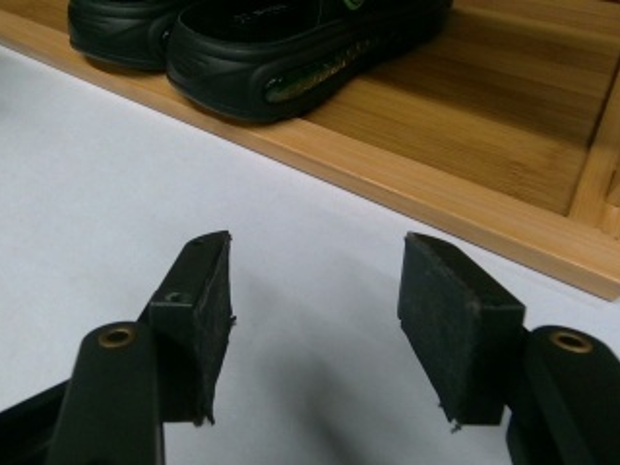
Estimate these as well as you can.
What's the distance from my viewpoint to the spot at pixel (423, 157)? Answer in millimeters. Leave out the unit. 178
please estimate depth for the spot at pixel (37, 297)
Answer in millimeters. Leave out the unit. 141
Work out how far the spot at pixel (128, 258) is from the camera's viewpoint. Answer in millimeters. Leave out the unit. 151
